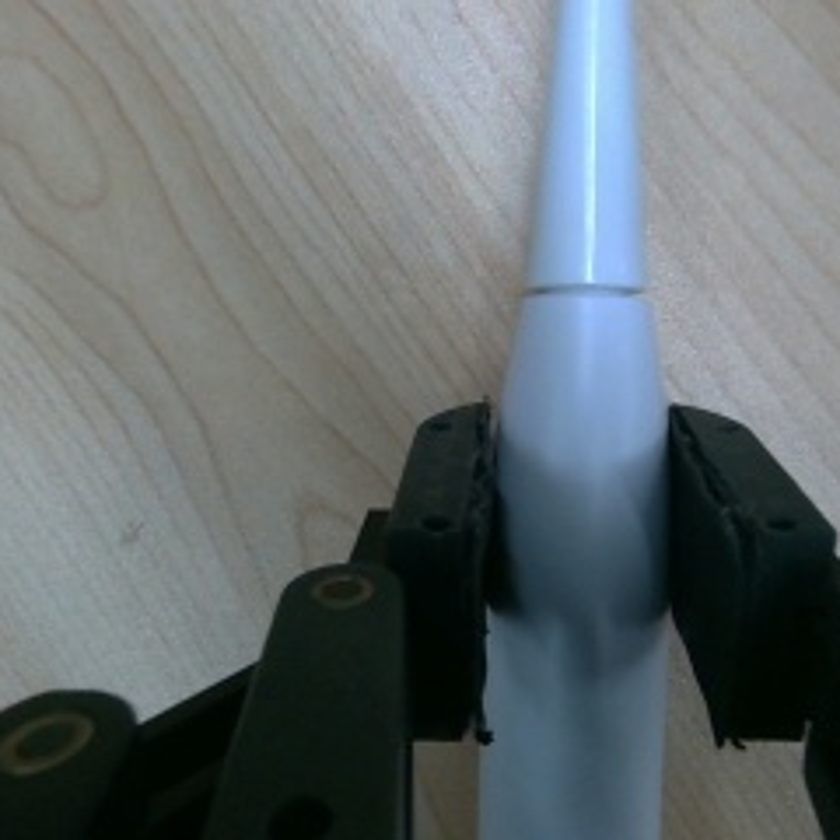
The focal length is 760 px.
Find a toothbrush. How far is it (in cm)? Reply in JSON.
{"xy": [554, 477], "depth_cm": 8.7}
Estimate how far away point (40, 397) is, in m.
0.113
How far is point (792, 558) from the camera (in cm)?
7.2
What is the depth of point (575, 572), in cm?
8.8
